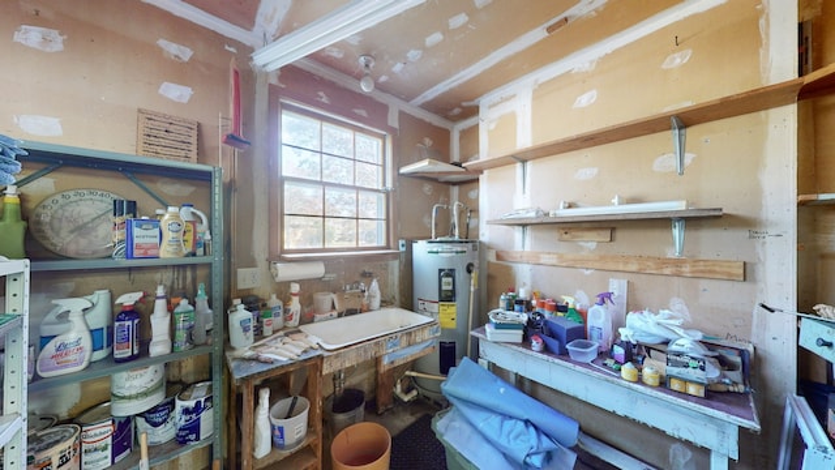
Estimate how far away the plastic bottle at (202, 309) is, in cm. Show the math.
Endpoints: (204, 283), (201, 344)
Real size ≈ 28.9 cm
Size in pixels = √((204 - 201)² + (344 - 283)²) = 61 px
Focal length ≈ 270 px
Distance from the camera = focal length · real size / size in pixels = 270 · 28.9 / 61 = 127.9 cm
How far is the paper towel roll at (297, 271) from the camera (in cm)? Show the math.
Endpoints: (270, 272), (325, 270)
Real size ≈ 33.8 cm
Size in pixels = √((325 - 270)² + (272 - 270)²) = 55 px
Distance from the camera = focal length · real size / size in pixels = 270 · 33.8 / 55 = 165.9 cm
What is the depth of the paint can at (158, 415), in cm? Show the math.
Endpoints: (168, 382), (157, 445)
Real size ≈ 26.9 cm
Size in pixels = √((168 - 157)² + (445 - 382)²) = 64 px
Distance from the camera = focal length · real size / size in pixels = 270 · 26.9 / 64 = 113.5 cm
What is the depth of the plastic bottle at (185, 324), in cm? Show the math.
Endpoints: (183, 298), (183, 350)
Real size ≈ 23.1 cm
Size in pixels = 350 - 298 = 52 px
Distance from the camera = focal length · real size / size in pixels = 270 · 23.1 / 52 = 119.9 cm
